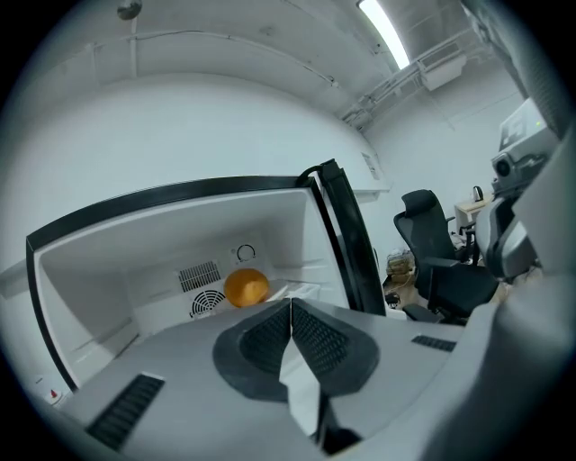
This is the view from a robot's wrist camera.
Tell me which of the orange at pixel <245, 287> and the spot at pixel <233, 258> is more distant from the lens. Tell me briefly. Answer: The spot at pixel <233, 258>.
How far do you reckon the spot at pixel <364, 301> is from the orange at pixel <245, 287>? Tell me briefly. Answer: Best guess: 18.2 cm.
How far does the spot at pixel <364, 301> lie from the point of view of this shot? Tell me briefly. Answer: Close to 17.8 cm.
